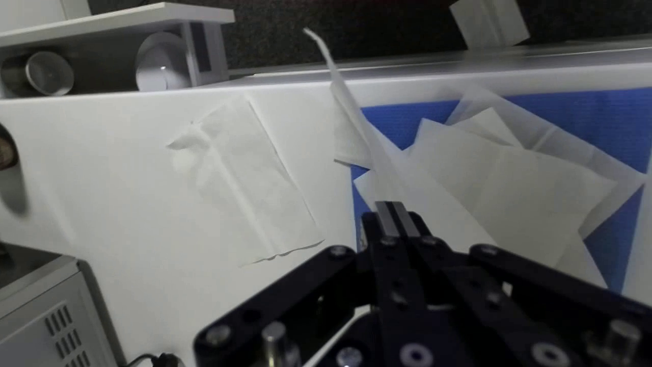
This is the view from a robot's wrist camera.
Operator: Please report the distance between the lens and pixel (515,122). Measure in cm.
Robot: Depth: 29.7 cm.
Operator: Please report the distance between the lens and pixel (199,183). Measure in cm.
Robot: Depth: 46.4 cm.
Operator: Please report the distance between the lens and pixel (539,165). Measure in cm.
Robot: Depth: 30.1 cm.
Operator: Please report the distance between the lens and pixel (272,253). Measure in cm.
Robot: Depth: 46.3 cm.
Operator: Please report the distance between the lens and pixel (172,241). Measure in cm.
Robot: Depth: 52.8 cm.
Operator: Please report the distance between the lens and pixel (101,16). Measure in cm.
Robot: Depth: 50.7 cm.
